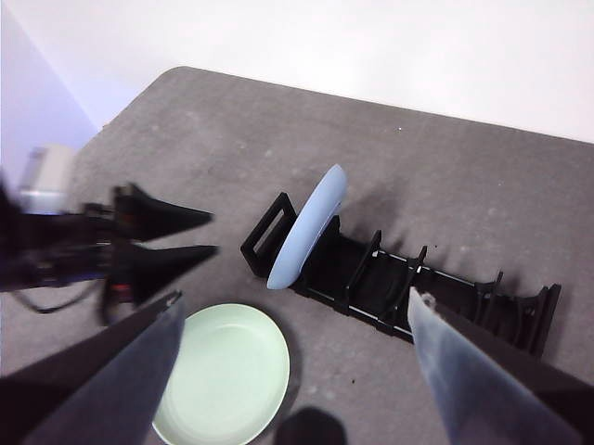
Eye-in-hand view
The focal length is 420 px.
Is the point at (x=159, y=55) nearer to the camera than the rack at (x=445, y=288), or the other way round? The rack at (x=445, y=288) is closer.
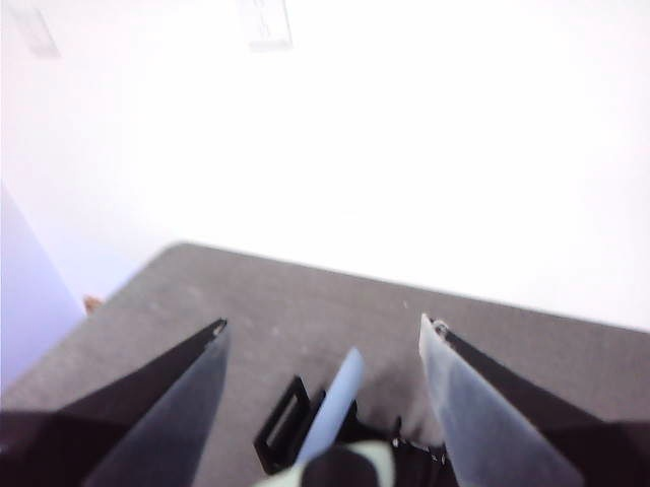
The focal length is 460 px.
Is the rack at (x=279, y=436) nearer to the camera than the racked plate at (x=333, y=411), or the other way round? The racked plate is closer.
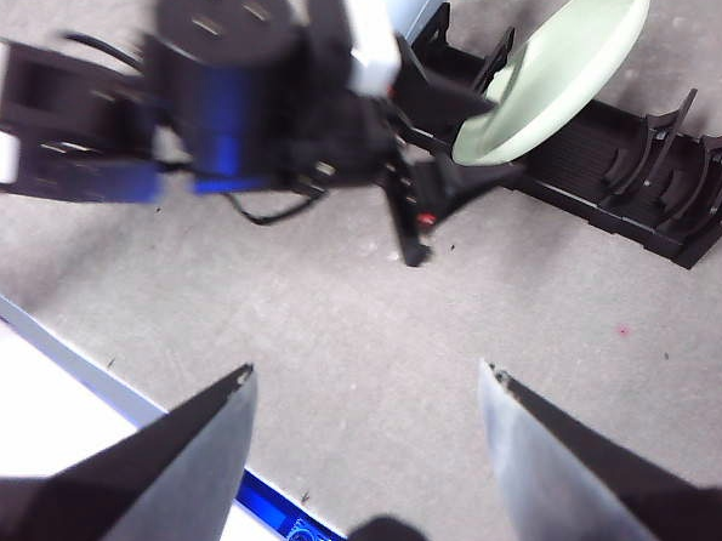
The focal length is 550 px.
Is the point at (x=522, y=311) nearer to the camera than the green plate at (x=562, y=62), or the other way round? The green plate at (x=562, y=62) is closer.
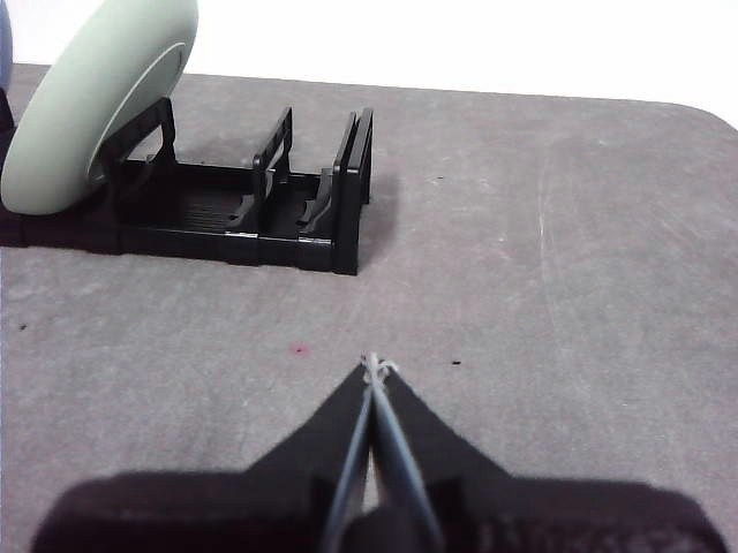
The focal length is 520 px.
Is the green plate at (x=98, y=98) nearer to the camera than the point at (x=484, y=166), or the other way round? The green plate at (x=98, y=98) is closer.
